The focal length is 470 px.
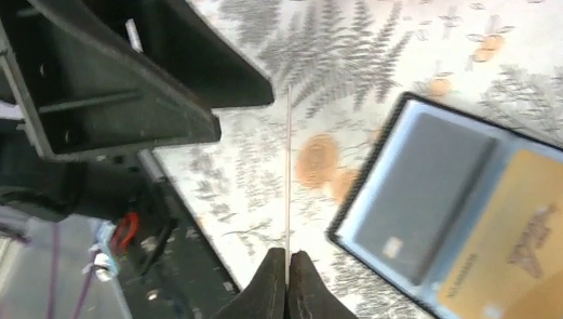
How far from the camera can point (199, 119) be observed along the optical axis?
0.19m

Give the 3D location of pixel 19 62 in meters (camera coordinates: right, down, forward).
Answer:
(-0.106, -0.039, 0.196)

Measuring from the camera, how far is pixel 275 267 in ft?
0.39

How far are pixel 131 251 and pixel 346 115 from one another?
28.2cm

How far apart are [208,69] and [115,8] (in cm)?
5.6

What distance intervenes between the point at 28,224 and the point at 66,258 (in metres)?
0.20

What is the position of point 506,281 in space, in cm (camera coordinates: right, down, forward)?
(10.4, 5.6, 20.8)

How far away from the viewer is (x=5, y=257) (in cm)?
82.0

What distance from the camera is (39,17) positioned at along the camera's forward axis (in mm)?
199

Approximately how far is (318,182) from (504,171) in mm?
133

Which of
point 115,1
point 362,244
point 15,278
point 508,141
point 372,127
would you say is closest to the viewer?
point 508,141

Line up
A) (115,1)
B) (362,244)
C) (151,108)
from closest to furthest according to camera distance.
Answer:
1. (151,108)
2. (115,1)
3. (362,244)

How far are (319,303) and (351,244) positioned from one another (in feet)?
0.62

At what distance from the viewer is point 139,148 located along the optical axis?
20.6cm

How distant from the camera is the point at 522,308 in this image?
0.20 metres

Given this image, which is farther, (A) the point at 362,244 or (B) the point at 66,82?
(A) the point at 362,244

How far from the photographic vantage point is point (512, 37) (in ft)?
0.83

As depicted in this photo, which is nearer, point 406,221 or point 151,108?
point 151,108

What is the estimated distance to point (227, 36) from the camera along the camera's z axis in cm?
47.3

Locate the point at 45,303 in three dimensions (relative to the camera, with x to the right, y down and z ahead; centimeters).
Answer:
(-32.3, 19.8, 63.0)

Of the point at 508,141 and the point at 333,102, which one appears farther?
the point at 333,102

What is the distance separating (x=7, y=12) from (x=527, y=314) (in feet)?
0.82

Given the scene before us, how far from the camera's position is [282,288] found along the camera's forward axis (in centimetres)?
10.3
